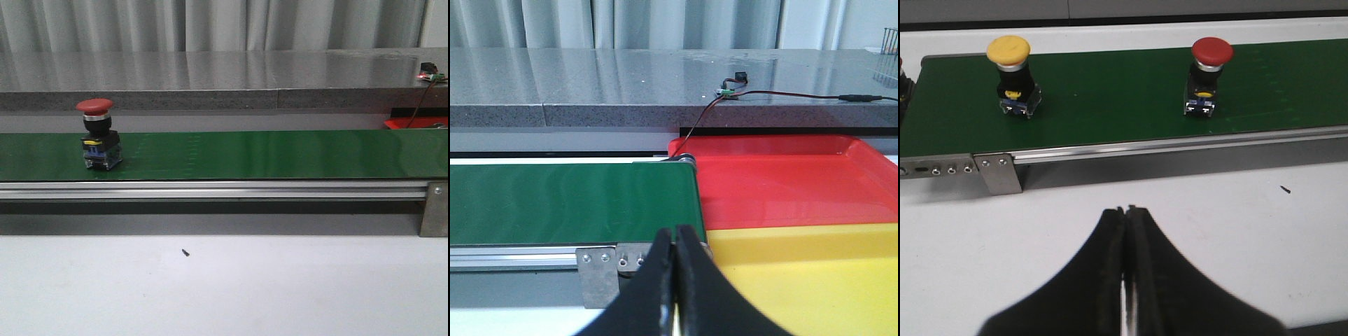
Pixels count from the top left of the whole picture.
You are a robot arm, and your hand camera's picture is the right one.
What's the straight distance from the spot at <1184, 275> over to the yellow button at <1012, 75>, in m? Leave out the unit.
0.287

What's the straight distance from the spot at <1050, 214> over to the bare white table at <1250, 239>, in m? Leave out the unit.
0.210

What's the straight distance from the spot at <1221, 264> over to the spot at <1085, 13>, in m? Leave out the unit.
0.442

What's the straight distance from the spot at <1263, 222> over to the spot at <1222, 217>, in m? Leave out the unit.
0.043

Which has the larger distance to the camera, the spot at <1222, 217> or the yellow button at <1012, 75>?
spot at <1222, 217>

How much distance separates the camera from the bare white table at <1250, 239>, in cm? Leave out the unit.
35.6

